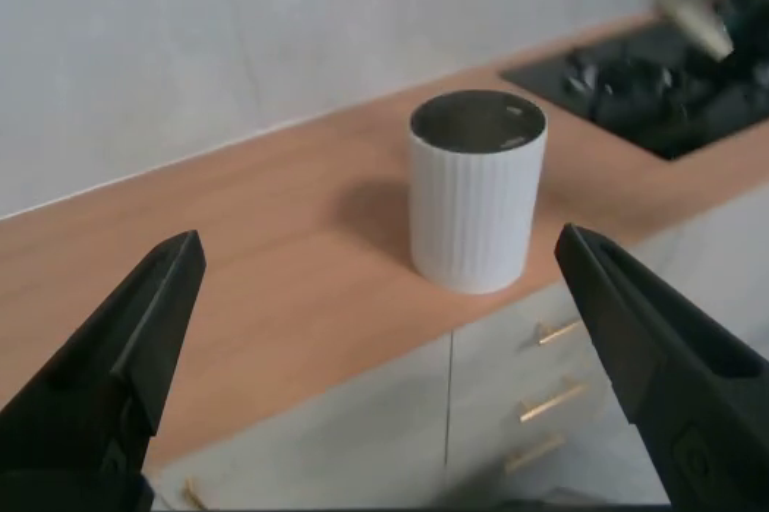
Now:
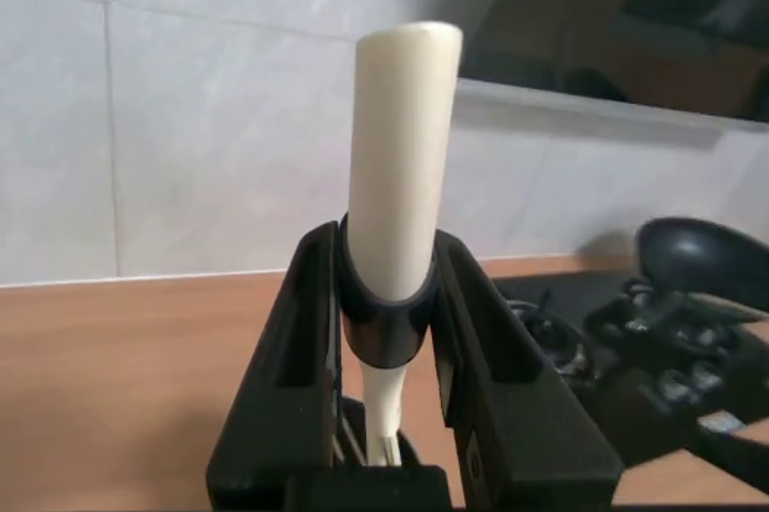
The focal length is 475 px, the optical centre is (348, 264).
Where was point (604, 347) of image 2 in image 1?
[690, 65]
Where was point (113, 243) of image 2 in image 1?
[255, 106]
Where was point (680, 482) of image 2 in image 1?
out of view
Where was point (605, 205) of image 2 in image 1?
out of view
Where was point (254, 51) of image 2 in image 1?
out of view
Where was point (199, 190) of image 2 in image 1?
[305, 39]
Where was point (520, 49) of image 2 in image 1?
out of view
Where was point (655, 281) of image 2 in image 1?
out of view
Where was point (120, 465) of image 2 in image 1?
[333, 219]
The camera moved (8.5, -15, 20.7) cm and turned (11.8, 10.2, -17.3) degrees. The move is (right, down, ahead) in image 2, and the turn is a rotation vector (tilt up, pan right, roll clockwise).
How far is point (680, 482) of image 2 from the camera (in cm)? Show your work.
Match in image 1: out of view, so can't triangulate
Depth by eye ≈ 65.6 cm
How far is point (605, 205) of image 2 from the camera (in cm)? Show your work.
Match in image 1: out of view, so can't triangulate
Depth by eye ≈ 110.6 cm
